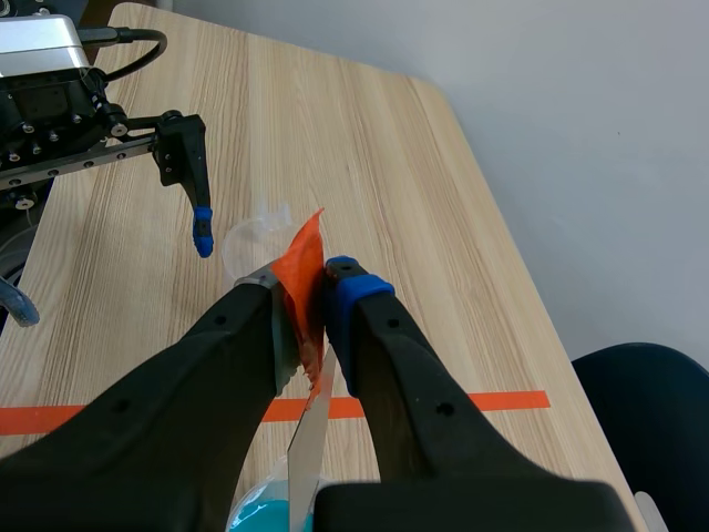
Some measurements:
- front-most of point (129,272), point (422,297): Point (129,272).
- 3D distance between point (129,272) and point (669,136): 86 cm.
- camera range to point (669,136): 74 cm.
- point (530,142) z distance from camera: 86 cm.
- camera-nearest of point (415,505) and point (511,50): Point (415,505).
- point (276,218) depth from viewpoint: 41 cm.
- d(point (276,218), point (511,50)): 62 cm.
